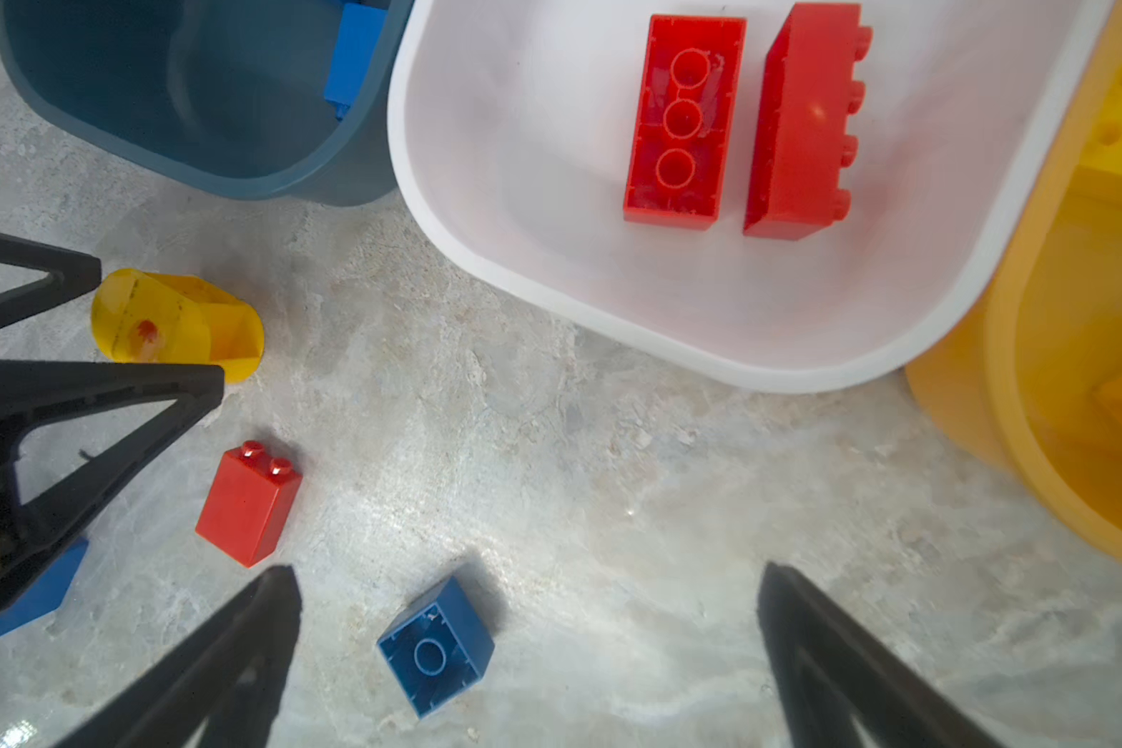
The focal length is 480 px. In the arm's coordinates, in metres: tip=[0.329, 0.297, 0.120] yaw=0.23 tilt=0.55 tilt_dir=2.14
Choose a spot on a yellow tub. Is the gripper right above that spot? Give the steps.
Yellow tub: at (1097, 320)
Spot straight below the gripper: (580, 463)
Error right in the image ≈ 0.172 m
Error up in the image ≈ 0.052 m
Image right, in the arm's axes = (cos(yaw), sin(yaw)) = (cos(0.23), sin(0.23)) = (0.974, 0.228)
Image up, in the arm's axes = (-sin(yaw), cos(yaw)) = (-0.228, 0.974)
Move = error right * image right + error up * image up = 0.172 * (0.974, 0.228) + 0.052 * (-0.228, 0.974) = (0.156, 0.090) m
New position = tip + move = (0.329, 0.297) + (0.156, 0.090) = (0.485, 0.387) m
Length of the move = sqrt(0.156^2 + 0.090^2) = 0.180 m
Lined up (within 0.02 m)? 0.180 >= 0.02, so no
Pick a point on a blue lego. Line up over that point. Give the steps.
Blue lego: at (434, 645)
Spot straight below the gripper: (580, 463)
Error right in the image ≈ -0.056 m
Error up in the image ≈ -0.065 m
Image right, in the arm's axes = (cos(yaw), sin(yaw)) = (cos(0.23), sin(0.23)) = (0.974, 0.228)
Image up, in the arm's axes = (-sin(yaw), cos(yaw)) = (-0.228, 0.974)
Move = error right * image right + error up * image up = -0.056 * (0.974, 0.228) + (-0.065) * (-0.228, 0.974) = (-0.040, -0.076) m
New position = tip + move = (0.329, 0.297) + (-0.040, -0.076) = (0.289, 0.221) m
Length of the move = sqrt((-0.040)^2 + (-0.076)^2) = 0.086 m
Already lined up (within 0.02 m)? 0.086 >= 0.02, so no
